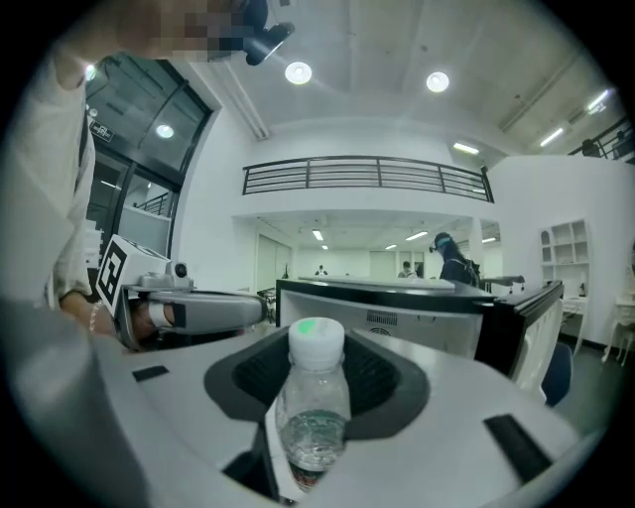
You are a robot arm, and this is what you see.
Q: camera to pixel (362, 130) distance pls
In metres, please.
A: 3.049 metres
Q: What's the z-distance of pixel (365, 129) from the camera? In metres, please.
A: 3.044 metres
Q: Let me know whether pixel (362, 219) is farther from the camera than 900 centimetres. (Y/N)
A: N
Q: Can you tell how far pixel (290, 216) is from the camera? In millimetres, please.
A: 3959 millimetres
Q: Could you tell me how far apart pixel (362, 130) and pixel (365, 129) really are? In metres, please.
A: 0.093 metres
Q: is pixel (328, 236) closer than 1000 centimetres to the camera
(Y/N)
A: Y
